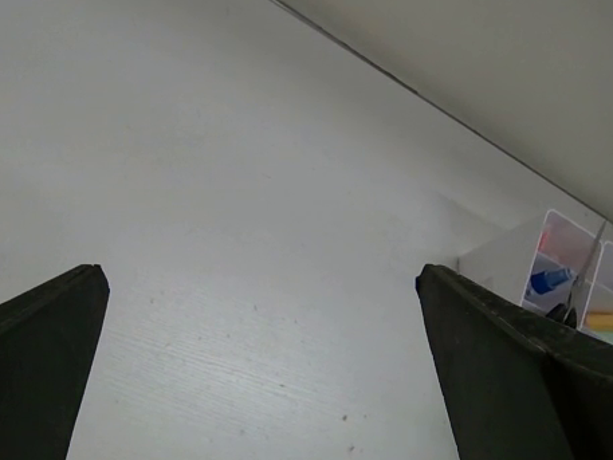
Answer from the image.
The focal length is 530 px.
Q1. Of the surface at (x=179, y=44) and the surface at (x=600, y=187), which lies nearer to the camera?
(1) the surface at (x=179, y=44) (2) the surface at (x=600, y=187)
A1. 1

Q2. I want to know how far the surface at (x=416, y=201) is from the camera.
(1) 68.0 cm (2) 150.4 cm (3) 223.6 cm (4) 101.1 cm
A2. 1

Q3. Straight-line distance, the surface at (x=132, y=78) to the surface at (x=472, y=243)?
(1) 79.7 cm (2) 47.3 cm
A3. 2

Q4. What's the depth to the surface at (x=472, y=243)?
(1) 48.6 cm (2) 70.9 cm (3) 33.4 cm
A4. 2

